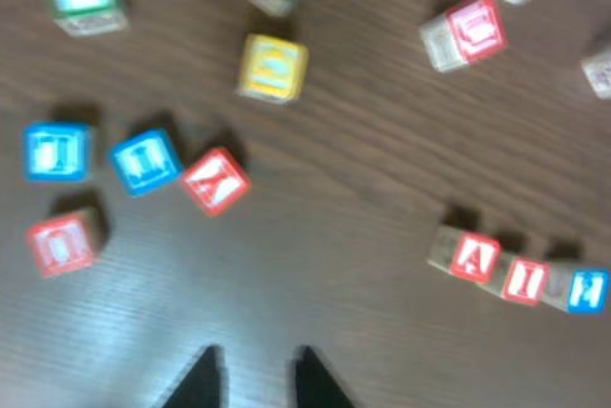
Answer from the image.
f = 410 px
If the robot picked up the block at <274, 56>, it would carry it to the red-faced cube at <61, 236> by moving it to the left in the frame.
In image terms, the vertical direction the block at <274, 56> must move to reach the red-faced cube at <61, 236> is down.
